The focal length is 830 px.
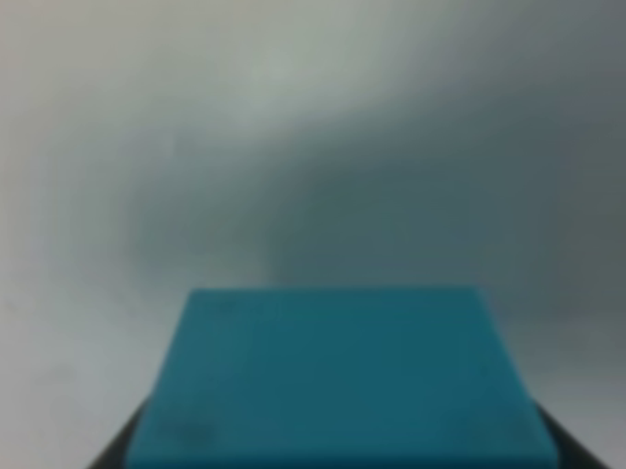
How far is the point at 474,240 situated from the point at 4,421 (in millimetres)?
107

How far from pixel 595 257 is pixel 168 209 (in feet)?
0.263

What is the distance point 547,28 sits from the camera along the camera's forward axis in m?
0.140

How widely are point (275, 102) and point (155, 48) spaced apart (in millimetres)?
24

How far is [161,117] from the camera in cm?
15.8

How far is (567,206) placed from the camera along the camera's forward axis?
5.88 inches

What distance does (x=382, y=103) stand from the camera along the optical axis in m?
0.149

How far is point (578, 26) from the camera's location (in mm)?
139

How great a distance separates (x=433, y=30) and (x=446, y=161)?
0.078 ft

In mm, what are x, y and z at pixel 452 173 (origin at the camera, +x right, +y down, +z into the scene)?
(25, -11, 152)

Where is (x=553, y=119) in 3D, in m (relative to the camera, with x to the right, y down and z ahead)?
(0.042, -0.020, 0.147)

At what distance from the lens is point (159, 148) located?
6.28 inches

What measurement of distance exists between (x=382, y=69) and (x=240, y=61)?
0.085ft

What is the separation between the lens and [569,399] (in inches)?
6.32

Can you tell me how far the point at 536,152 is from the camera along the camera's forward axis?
0.149m

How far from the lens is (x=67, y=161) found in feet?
0.535

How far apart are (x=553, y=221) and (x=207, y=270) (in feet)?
0.216

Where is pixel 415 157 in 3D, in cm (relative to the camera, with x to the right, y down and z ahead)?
(1.9, -1.4, 15.2)
